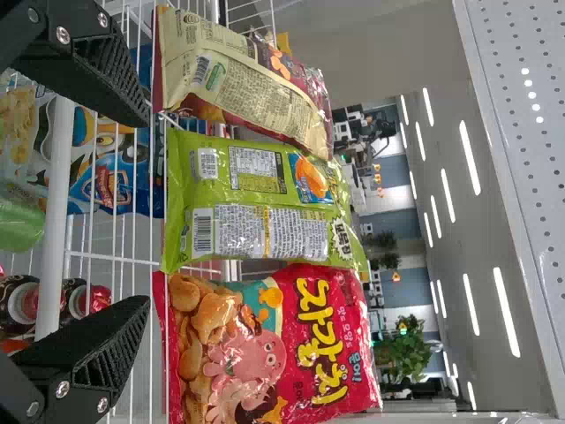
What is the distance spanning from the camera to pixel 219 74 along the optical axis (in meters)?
0.369

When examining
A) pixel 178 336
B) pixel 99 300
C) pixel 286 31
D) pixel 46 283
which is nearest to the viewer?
pixel 46 283

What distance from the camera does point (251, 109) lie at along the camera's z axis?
1.299ft

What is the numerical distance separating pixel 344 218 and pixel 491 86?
0.755ft

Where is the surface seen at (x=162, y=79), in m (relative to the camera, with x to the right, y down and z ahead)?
(-0.131, -0.139, 0.366)

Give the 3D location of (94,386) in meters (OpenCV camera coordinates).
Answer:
(-0.050, 0.046, 0.089)

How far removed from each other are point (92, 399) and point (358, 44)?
2113 mm

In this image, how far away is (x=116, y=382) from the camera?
10.0 cm

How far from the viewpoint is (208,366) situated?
316mm

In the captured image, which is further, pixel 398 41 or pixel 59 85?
pixel 398 41

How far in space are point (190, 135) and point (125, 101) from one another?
258 mm

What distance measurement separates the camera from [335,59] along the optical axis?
201.7cm

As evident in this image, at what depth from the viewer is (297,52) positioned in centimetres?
196.2

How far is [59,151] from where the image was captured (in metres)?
0.242

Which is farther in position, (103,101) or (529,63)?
(529,63)

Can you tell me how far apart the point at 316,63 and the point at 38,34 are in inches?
83.46

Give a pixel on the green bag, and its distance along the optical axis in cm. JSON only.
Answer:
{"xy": [257, 203], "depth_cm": 37.4}

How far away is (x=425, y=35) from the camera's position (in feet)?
6.090
